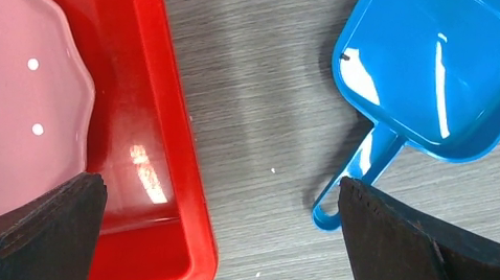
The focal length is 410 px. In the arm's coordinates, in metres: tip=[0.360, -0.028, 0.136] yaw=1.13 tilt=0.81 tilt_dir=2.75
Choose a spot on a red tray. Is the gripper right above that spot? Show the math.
Red tray: at (168, 89)
Where the gripper would land: (232, 147)
Gap right in the image: about -0.026 m
Gap up in the image: about 0.035 m
Image right, in the arm's axes = (cos(yaw), sin(yaw)) = (cos(1.13), sin(1.13)) = (0.427, 0.904)
Image up, in the arm's axes = (-sin(yaw), cos(yaw)) = (-0.904, 0.427)
Move = gap right * image right + gap up * image up = -0.026 * (0.427, 0.904) + 0.035 * (-0.904, 0.427) = (-0.043, -0.009) m
Goal = tip + move = (0.360, -0.028) + (-0.043, -0.009) = (0.317, -0.037) m
Distance to move = sqrt((-0.043)^2 + (-0.009)^2) = 0.044 m
Lined up (within 0.02 m)? 0.044 >= 0.02, so no
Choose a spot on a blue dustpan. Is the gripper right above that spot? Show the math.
Blue dustpan: at (444, 78)
Where the gripper would land: (232, 147)
Gap right in the image: about 0.133 m
Gap up in the image: about 0.043 m
Image right, in the arm's axes = (cos(yaw), sin(yaw)) = (cos(1.13), sin(1.13)) = (0.427, 0.904)
Image up, in the arm's axes = (-sin(yaw), cos(yaw)) = (-0.904, 0.427)
Move = gap right * image right + gap up * image up = 0.133 * (0.427, 0.904) + 0.043 * (-0.904, 0.427) = (0.018, 0.139) m
Goal = tip + move = (0.360, -0.028) + (0.018, 0.139) = (0.378, 0.111) m
Distance to move = sqrt(0.018^2 + 0.139^2) = 0.140 m
Lined up (within 0.02 m)? 0.140 >= 0.02, so no
